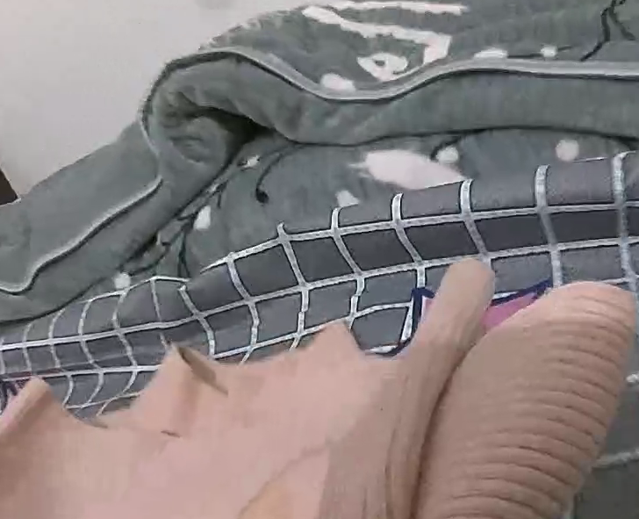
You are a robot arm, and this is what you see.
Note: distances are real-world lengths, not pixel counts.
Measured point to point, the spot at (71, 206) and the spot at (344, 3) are 341 mm apart.
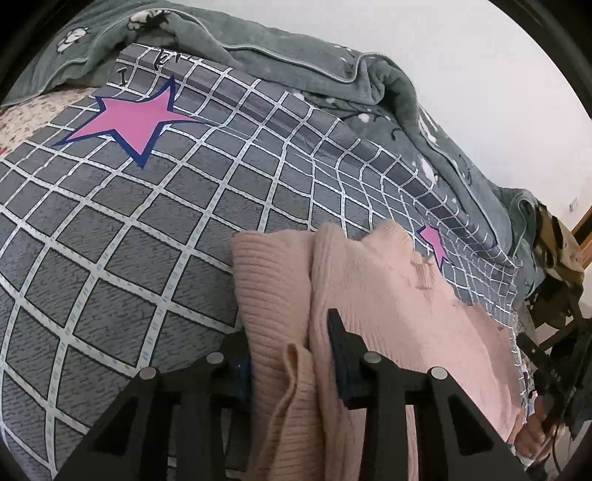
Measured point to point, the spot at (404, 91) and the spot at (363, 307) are 383 mm apart.
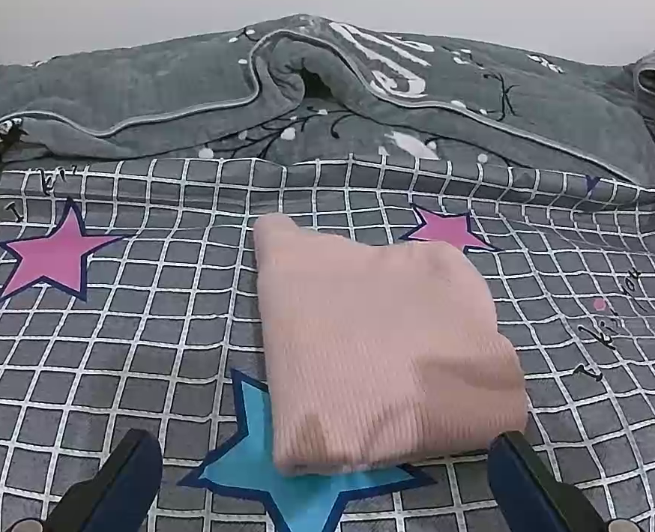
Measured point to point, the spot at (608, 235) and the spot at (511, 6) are 533 mm apart.
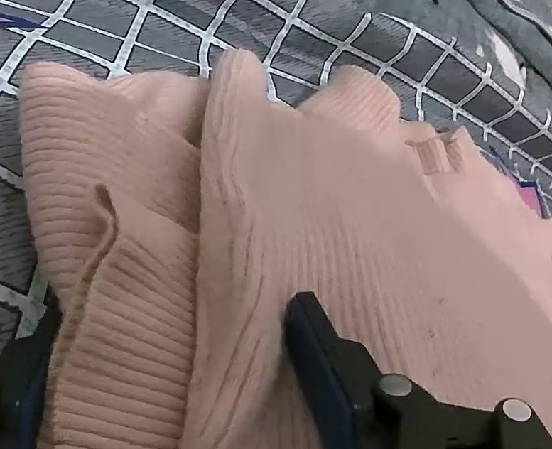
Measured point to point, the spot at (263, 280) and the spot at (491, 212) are 199 mm apart.
